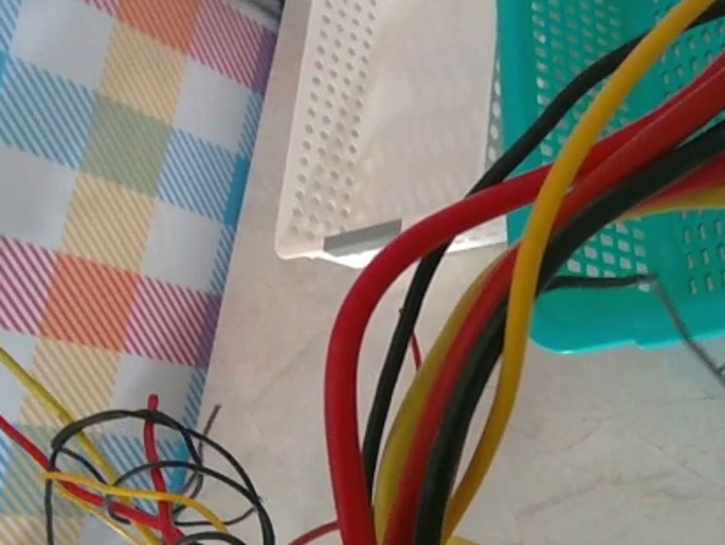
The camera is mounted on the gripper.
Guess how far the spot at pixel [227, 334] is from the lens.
Maybe 73.9cm.
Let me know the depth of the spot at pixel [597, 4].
43.9cm, roughly.
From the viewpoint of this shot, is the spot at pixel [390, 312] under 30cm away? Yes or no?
No.
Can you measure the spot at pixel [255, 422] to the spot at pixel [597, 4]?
I'd say 45.7cm.
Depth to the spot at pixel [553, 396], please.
Estimated at 42.5cm.
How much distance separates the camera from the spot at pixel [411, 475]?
Close to 6.9cm.
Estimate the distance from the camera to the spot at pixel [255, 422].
It's about 65.8cm away.
